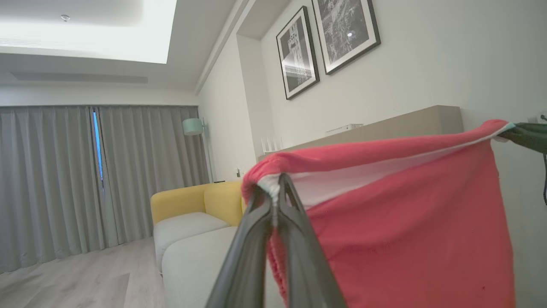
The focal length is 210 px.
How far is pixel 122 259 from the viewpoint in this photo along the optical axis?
220.9cm

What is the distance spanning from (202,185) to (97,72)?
6.671 ft

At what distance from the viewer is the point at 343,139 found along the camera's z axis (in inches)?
45.55

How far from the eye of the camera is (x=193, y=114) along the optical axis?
3.637 metres

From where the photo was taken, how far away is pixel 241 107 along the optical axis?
2.163m

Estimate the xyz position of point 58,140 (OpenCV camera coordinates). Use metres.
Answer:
(-2.863, -0.308, 2.656)

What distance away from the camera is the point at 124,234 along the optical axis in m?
2.912

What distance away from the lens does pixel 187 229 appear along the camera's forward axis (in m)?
1.717

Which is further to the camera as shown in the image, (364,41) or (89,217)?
(89,217)

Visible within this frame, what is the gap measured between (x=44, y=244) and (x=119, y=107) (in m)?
2.040

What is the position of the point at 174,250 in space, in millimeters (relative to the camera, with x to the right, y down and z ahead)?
(-591, 519, 1231)

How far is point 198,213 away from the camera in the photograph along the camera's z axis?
2471 mm

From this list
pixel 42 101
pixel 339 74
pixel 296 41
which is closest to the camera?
pixel 339 74

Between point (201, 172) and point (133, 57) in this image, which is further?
point (201, 172)

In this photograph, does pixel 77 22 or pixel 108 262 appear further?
pixel 108 262

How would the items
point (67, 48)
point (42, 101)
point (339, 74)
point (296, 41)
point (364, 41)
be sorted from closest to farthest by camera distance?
point (364, 41)
point (339, 74)
point (296, 41)
point (67, 48)
point (42, 101)

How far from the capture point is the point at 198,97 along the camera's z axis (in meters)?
3.605

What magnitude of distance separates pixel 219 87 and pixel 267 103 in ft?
2.862

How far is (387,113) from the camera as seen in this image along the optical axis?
3.899ft

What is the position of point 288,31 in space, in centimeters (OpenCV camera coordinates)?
(12.7, -114.1, 179.1)

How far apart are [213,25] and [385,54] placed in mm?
1894

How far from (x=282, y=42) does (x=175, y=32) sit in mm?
1256

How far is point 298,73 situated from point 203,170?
2501 mm
